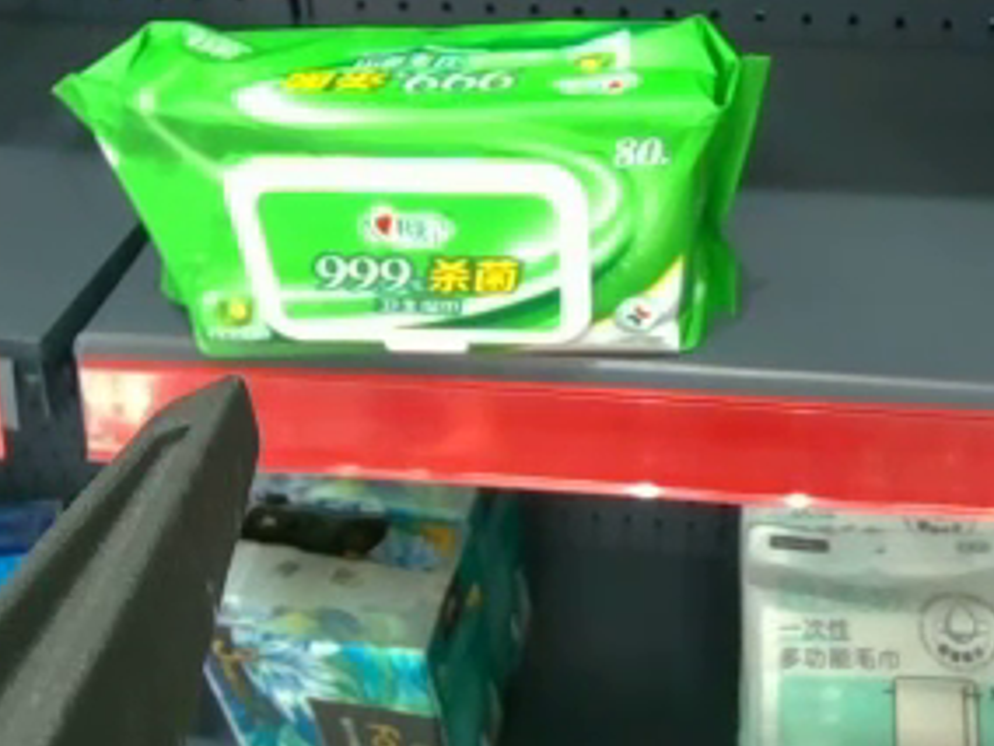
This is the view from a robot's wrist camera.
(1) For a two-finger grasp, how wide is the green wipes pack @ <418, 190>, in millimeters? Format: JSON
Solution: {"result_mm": 104}
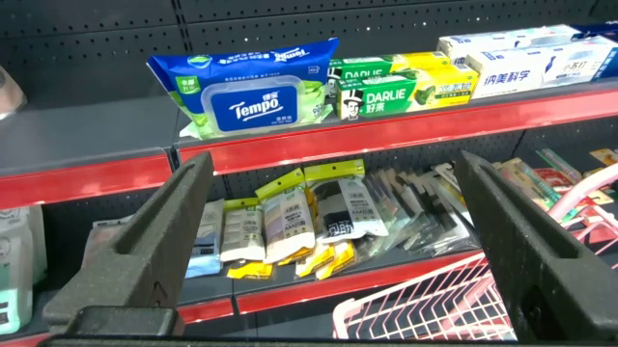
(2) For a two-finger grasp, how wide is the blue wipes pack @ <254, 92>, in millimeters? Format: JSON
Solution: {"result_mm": 100}
